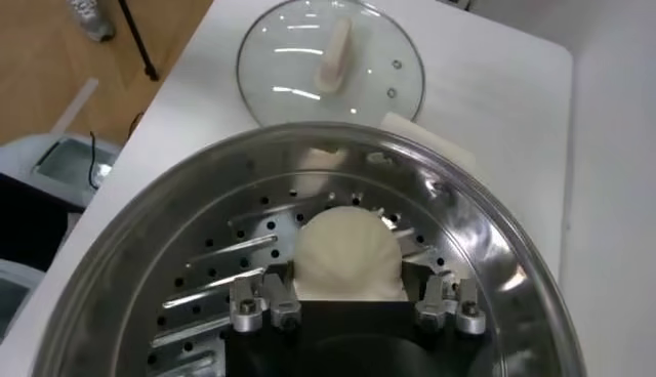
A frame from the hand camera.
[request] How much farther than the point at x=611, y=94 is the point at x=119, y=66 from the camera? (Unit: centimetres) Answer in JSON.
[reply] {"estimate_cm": 83.3}
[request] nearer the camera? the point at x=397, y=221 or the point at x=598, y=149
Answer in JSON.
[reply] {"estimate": "point at x=397, y=221"}
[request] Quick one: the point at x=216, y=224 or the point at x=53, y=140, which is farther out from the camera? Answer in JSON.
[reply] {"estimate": "point at x=53, y=140"}
